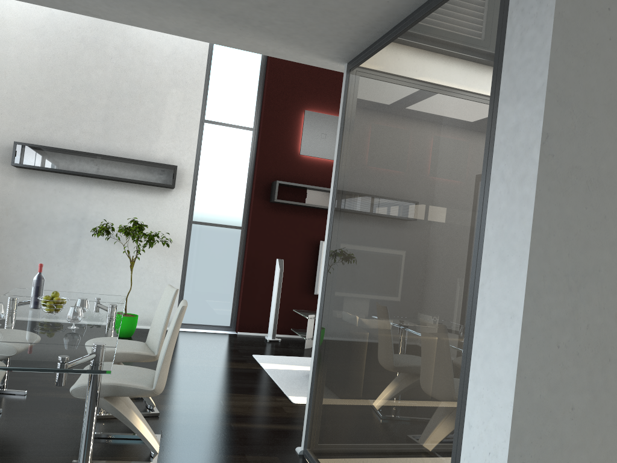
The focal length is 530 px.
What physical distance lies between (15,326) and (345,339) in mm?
1976

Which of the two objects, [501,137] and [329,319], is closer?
[501,137]

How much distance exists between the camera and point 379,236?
2886 mm

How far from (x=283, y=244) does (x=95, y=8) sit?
5.11m

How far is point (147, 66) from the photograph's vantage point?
292 inches

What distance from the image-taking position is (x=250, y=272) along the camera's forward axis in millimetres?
7877

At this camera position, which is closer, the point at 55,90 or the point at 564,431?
the point at 564,431

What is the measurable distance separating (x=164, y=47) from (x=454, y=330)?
6.64 meters

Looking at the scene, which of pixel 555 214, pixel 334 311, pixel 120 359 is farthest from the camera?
pixel 120 359

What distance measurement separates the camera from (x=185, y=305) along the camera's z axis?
3298mm

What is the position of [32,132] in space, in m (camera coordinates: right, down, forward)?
(-3.61, -1.30, 6.99)

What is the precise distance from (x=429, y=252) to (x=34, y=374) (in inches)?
157

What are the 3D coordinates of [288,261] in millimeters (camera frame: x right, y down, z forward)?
(-295, 449, 8052)

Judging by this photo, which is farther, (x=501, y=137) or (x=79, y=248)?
(x=79, y=248)

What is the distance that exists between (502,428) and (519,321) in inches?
14.4

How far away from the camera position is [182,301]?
3.52 metres

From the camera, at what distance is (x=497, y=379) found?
72.5 inches

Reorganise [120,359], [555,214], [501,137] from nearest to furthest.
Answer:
[555,214]
[501,137]
[120,359]

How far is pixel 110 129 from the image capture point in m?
7.27

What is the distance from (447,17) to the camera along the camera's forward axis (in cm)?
246

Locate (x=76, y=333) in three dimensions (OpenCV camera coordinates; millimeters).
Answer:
(-1395, 610, 3208)

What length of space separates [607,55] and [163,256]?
21.3 feet

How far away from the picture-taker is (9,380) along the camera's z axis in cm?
451
